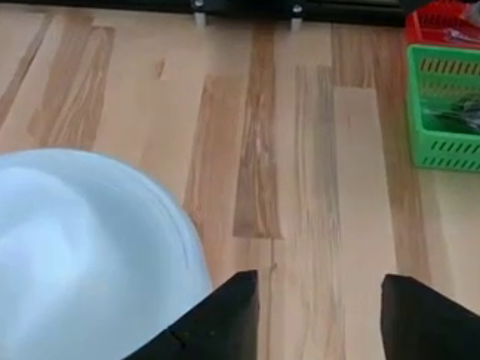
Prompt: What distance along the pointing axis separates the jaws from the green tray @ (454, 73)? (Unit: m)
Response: 0.384 m.

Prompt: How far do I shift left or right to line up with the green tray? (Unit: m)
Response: Right: 0.161 m.

